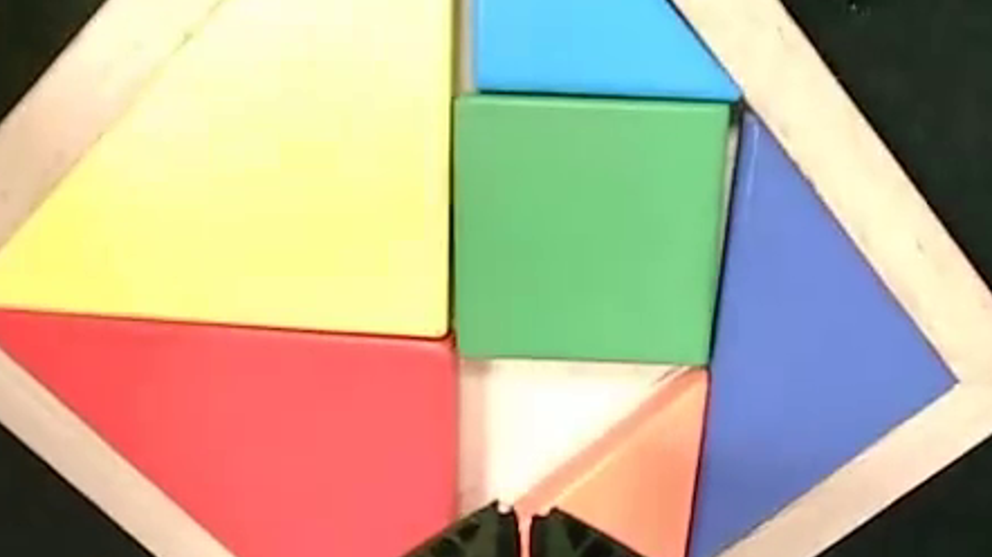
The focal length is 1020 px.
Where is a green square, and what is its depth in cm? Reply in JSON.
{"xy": [586, 196], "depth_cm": 13.5}
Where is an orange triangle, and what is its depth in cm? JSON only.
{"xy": [631, 486], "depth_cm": 15.1}
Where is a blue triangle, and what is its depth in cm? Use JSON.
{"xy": [571, 16], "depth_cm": 13.0}
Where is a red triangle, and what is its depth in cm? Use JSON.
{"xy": [301, 443], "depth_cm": 15.2}
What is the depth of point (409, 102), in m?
0.13
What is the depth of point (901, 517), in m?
0.16
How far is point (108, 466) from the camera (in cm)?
15.3
